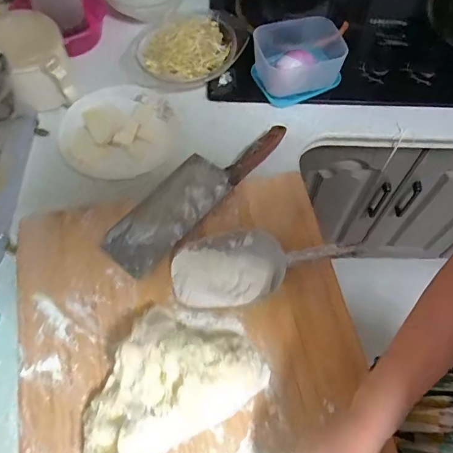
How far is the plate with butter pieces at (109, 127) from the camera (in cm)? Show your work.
Edges: (57, 132), (176, 132)
Real span: about 18.9 cm
Span in pixels = 176 - 57 = 119 px
Focal length: about 410 px
Depth = focal length * real span / span in pixels = 410 * 18.9 / 119 = 65.1 cm
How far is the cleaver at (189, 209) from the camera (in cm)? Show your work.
Edges: (122, 269), (278, 125)
Real span: about 31.4 cm
Span in pixels = sqrt((278 - 122)^2 + (269 - 125)^2) = 212 px
Depth = focal length * real span / span in pixels = 410 * 31.4 / 212 = 60.7 cm
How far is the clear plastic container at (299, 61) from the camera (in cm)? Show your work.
Edges: (253, 55), (347, 55)
Real span: about 16.7 cm
Span in pixels = 347 - 253 = 94 px
Depth = focal length * real span / span in pixels = 410 * 16.7 / 94 = 72.8 cm
